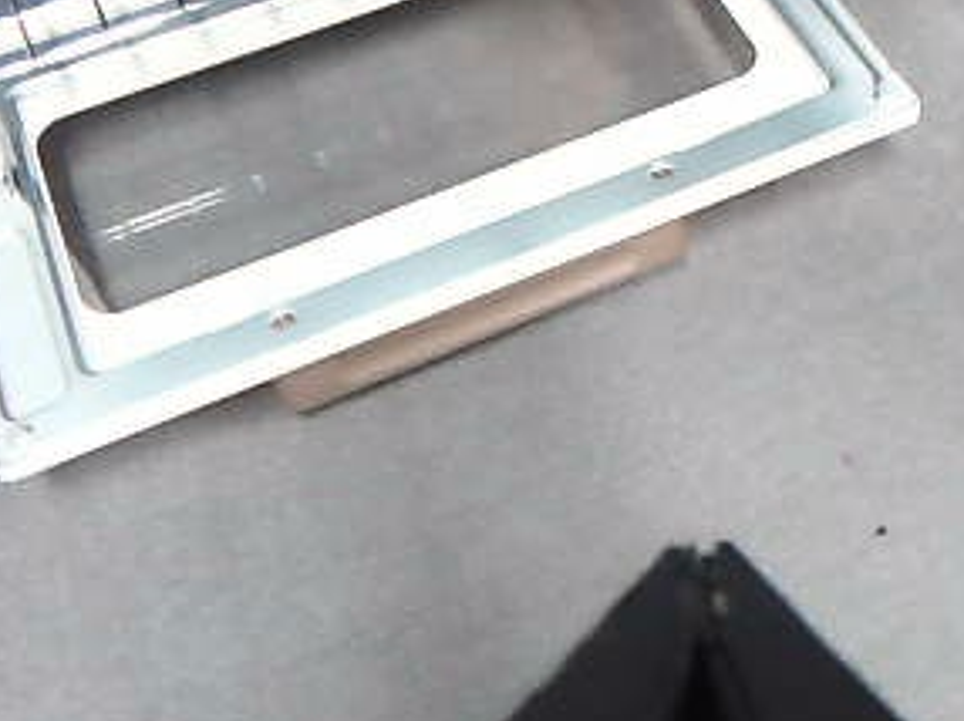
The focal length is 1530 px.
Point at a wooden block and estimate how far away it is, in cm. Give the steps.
Location: (466, 325)
Opposite edges: (285, 398), (686, 238)
Size in pixels = √((686 - 285)² + (398 - 238)²) = 432 px
Actual size ≈ 13.9 cm
Depth = focal length × actual size / size in pixels = 1530 × 13.9 / 432 = 49.2 cm
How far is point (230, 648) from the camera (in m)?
0.435
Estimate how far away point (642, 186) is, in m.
0.463
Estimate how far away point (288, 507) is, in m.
0.460
